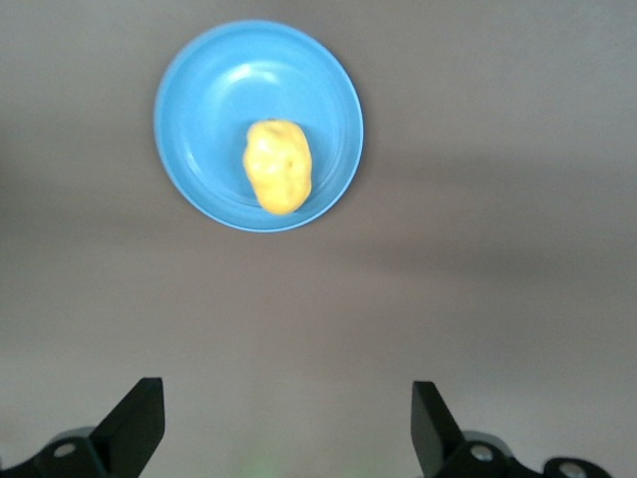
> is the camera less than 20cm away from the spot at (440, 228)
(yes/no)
no
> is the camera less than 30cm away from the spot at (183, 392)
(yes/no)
no
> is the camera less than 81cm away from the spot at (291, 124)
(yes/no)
yes
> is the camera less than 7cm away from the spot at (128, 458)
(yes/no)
no
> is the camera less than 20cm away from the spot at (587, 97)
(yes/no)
no
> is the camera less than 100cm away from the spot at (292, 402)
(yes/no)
yes
